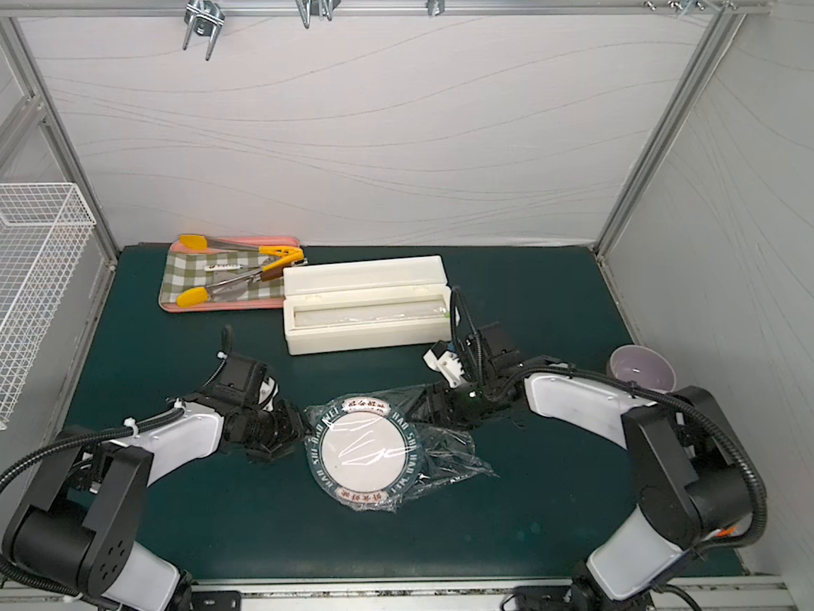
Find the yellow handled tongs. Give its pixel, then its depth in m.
(272, 261), 1.164 m
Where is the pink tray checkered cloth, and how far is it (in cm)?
(226, 275), 116.3 cm
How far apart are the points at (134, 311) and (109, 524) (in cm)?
72.9
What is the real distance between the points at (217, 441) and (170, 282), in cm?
57.9
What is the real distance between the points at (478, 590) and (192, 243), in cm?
91.1
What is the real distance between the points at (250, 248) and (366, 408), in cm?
48.6
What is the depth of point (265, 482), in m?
0.867
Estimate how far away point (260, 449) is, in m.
0.787
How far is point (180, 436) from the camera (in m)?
0.564
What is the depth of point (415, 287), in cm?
105.8
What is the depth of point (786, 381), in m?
0.775
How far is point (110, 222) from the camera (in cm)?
119.1
